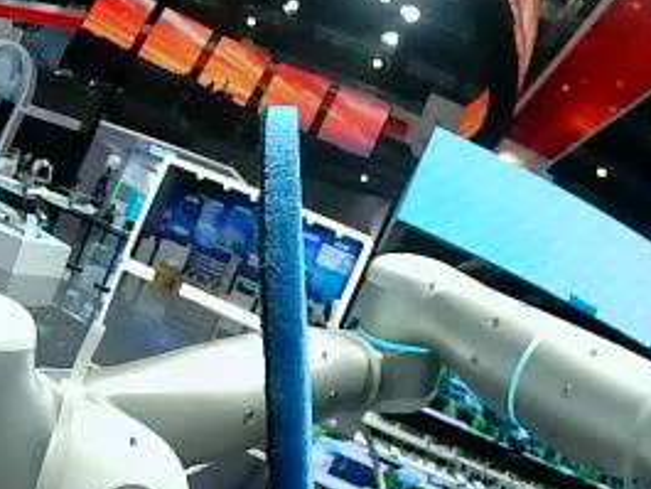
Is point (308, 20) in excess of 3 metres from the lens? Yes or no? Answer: Yes
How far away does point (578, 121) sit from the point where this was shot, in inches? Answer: 209.6 inches
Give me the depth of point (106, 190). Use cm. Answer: 632.9 centimetres
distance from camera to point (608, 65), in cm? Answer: 440.1 centimetres
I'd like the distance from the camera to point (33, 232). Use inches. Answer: 188.8 inches
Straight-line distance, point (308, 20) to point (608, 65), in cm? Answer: 386.7 centimetres
